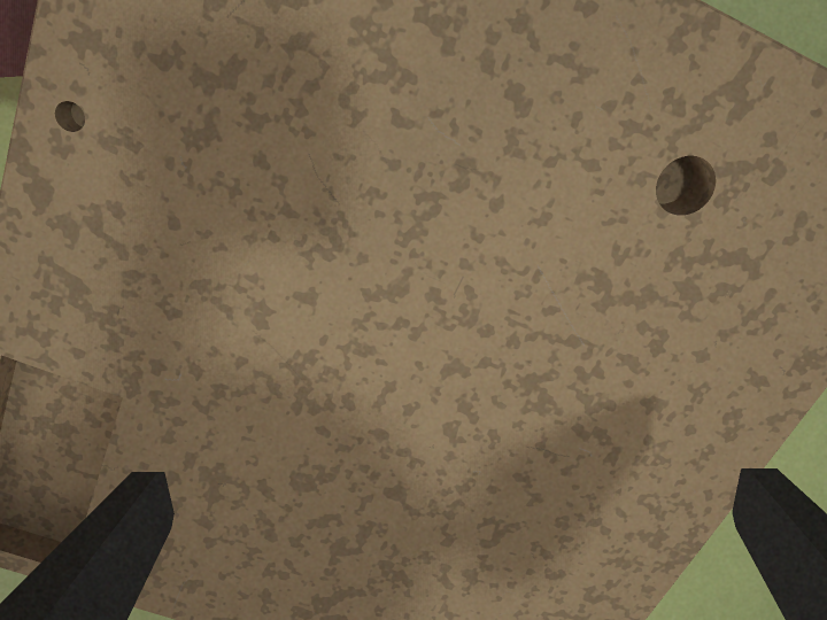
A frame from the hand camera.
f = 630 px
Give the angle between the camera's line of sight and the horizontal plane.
68°.
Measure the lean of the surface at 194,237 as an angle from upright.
90°.
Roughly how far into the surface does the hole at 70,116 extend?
5 millimeters.
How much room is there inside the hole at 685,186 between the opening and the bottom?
9 millimeters.
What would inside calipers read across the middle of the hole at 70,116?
5 millimeters.
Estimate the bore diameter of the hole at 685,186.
10 millimeters.
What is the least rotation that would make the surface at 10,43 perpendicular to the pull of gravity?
90°.
